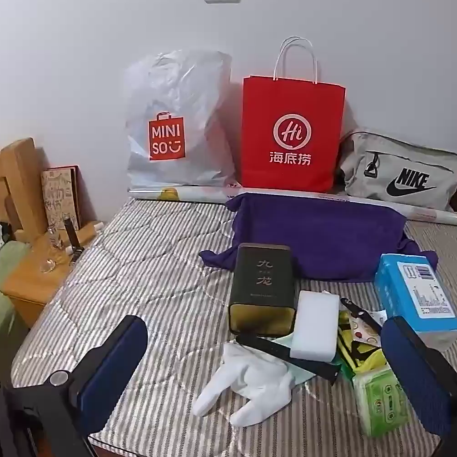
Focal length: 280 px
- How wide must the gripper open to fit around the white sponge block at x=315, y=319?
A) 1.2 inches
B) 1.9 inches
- B)
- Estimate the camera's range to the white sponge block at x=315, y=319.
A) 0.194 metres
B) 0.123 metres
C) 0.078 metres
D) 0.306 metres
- D)
